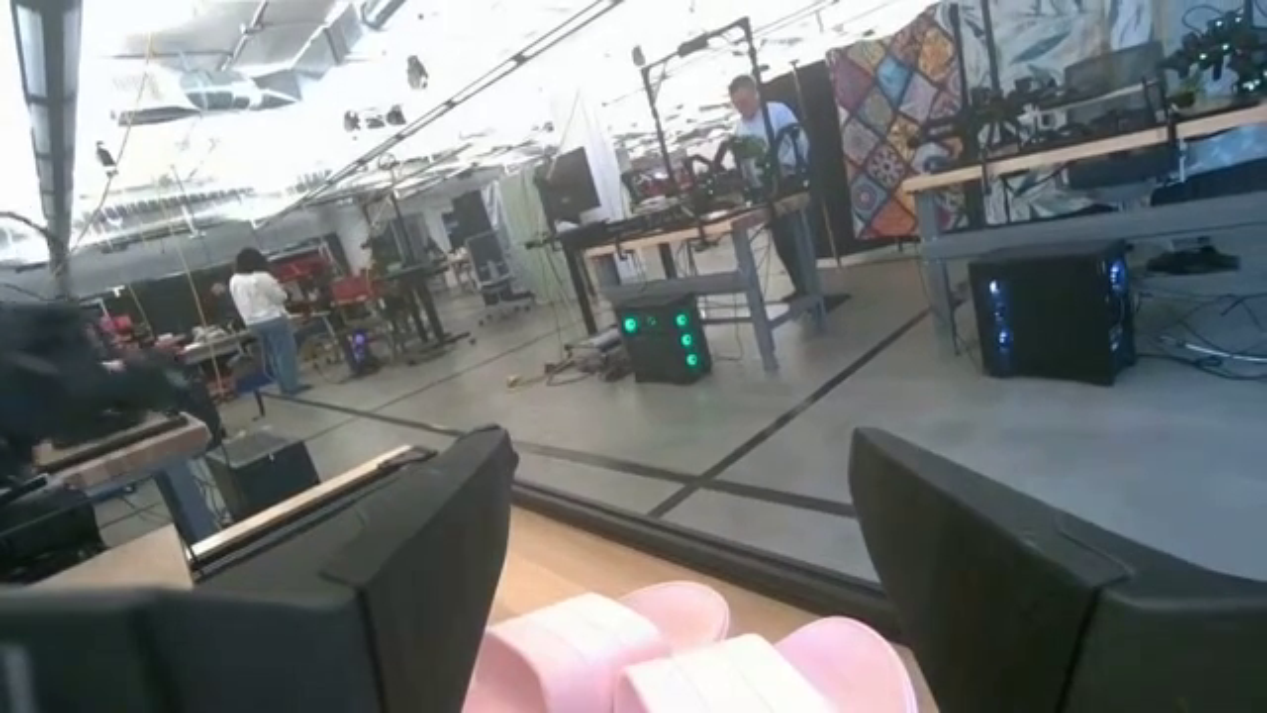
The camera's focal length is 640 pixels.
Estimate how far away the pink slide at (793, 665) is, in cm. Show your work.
Actual size ≈ 12.3 cm
Edges: (630, 665), (903, 665)
Size in the image = 903 − 630 = 273 px
Depth = focal length × actual size ÷ size in the image = 640 × 12.3 ÷ 273 = 28.8 cm
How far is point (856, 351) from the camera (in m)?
3.388
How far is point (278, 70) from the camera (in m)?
4.342
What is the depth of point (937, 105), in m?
3.742
